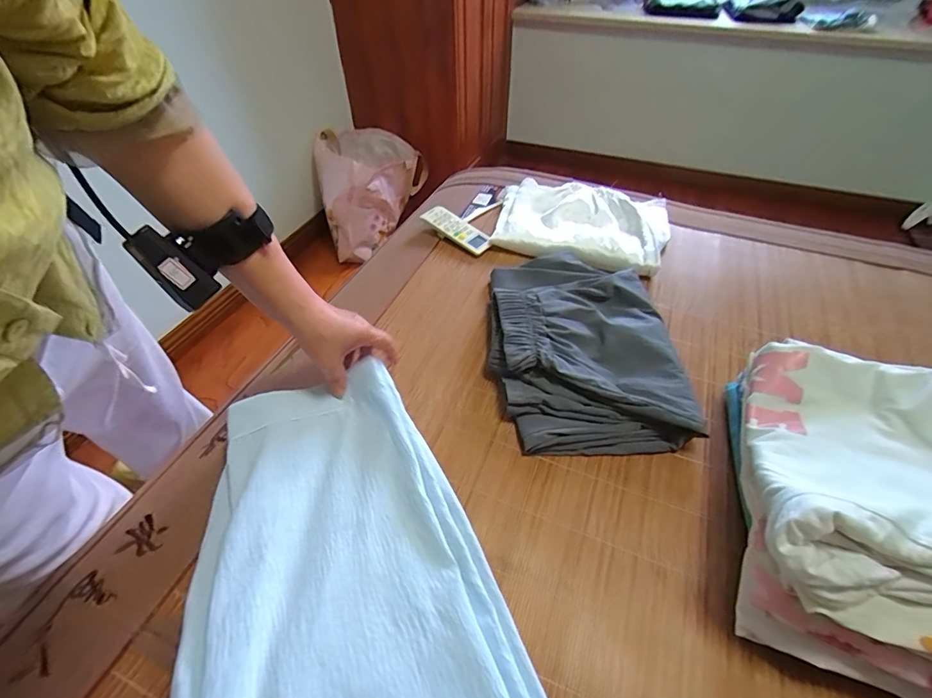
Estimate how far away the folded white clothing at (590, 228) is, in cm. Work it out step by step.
Opposite edges: (501, 207), (670, 238)
True size ≈ 28.8 cm
Size in pixels = √((670 - 501)² + (238 - 207)²) = 172 px
Focal length ≈ 430 px
Distance = focal length × true size / size in pixels = 430 × 28.8 / 172 = 72.0 cm
